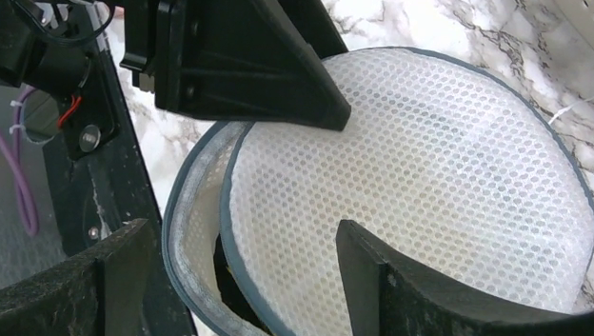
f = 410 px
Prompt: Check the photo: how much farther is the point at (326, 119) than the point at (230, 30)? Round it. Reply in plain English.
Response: About 3 cm.

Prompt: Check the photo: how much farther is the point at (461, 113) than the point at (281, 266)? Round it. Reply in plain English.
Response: About 3 cm.

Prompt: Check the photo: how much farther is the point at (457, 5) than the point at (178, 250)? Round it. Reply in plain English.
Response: About 13 cm.

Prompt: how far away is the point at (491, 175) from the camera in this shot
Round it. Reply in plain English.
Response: Approximately 19 cm.

